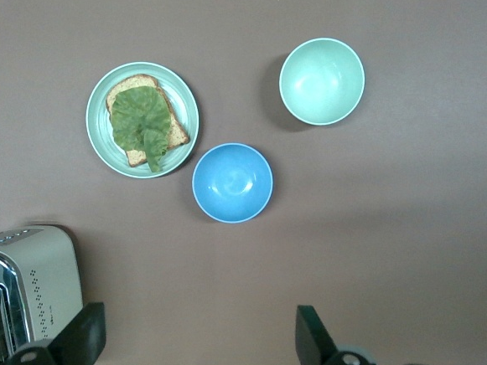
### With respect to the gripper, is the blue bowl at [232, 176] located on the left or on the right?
Looks like right.

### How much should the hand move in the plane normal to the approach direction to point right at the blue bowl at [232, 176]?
Move the gripper 30 mm to the right and 68 mm up.

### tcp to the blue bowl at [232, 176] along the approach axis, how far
436 mm from the fingertips.

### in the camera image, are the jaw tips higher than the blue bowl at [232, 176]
No.

